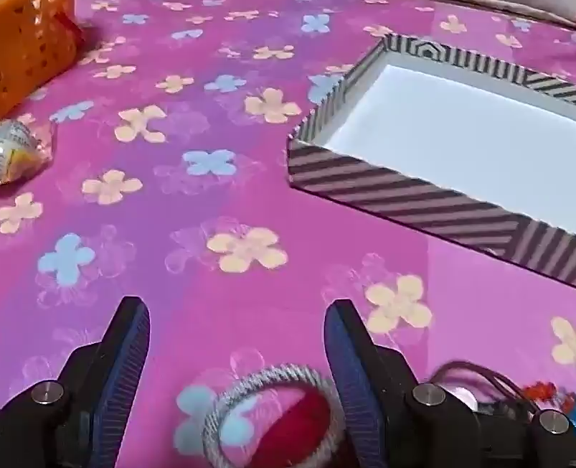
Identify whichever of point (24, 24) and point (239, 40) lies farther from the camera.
Point (239, 40)
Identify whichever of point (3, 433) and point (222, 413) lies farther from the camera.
Point (222, 413)
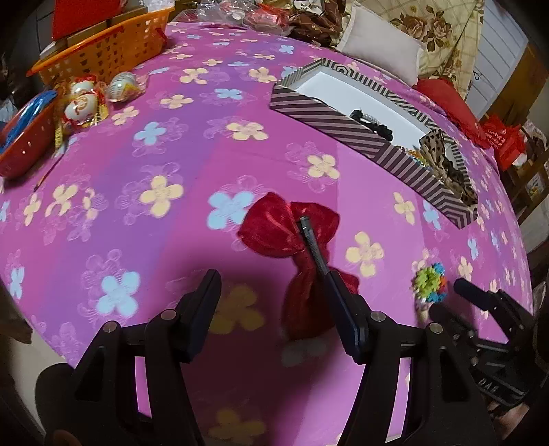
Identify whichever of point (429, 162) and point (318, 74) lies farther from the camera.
Point (318, 74)
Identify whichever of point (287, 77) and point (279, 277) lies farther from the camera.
Point (287, 77)
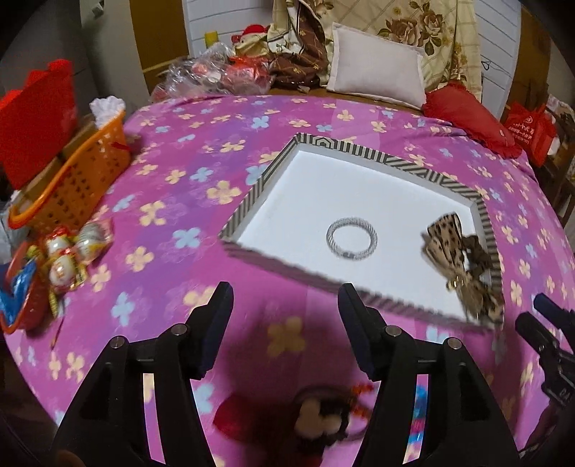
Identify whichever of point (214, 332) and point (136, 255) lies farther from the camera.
Point (136, 255)
